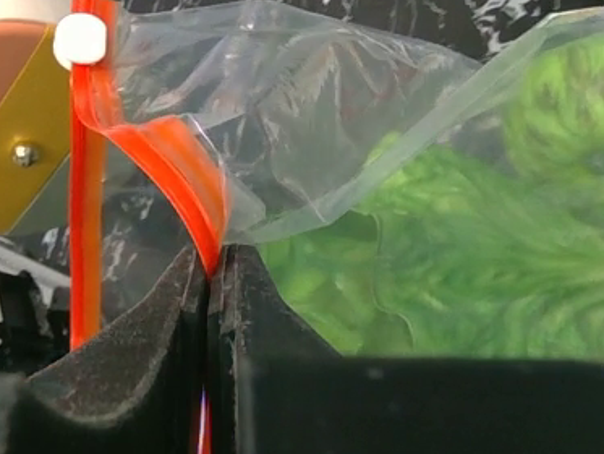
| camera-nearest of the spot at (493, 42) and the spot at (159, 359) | the spot at (159, 359) |
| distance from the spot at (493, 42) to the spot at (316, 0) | 0.166 m |
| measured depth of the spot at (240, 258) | 0.131 m |
